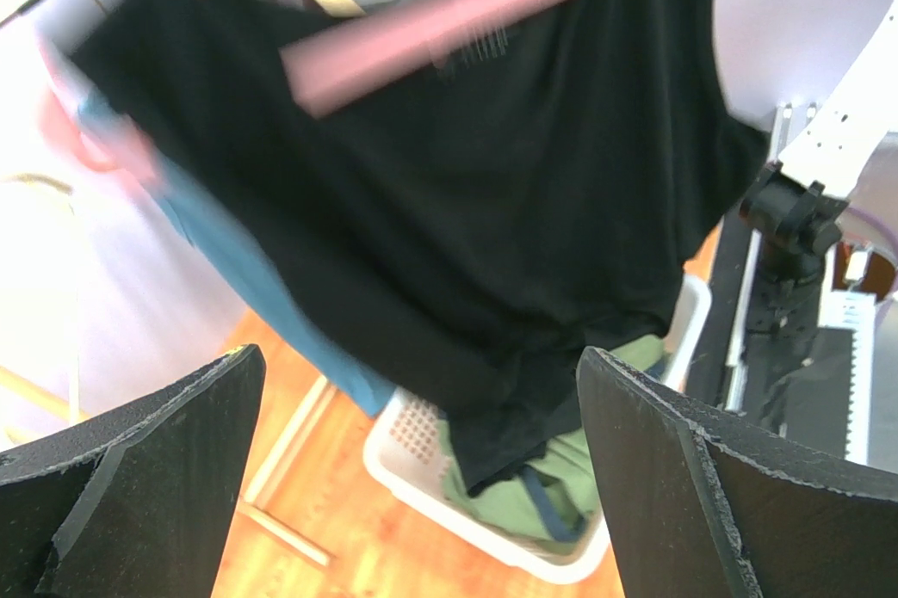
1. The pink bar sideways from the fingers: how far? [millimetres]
left 41
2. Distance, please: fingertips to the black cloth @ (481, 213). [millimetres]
279
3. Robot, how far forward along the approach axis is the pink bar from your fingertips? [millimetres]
215
